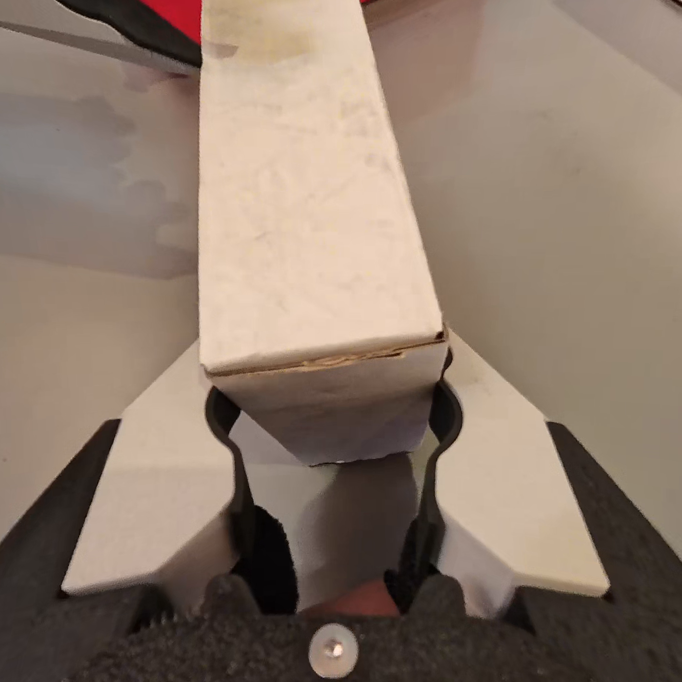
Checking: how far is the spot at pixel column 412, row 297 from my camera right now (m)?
0.089 metres
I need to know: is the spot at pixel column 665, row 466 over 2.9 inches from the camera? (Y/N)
Y
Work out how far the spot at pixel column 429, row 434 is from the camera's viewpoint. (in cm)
18.2 centimetres
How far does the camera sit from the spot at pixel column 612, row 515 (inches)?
2.7 inches
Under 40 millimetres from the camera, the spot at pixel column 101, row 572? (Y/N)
N
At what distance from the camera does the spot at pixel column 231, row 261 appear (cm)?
9.7 centimetres
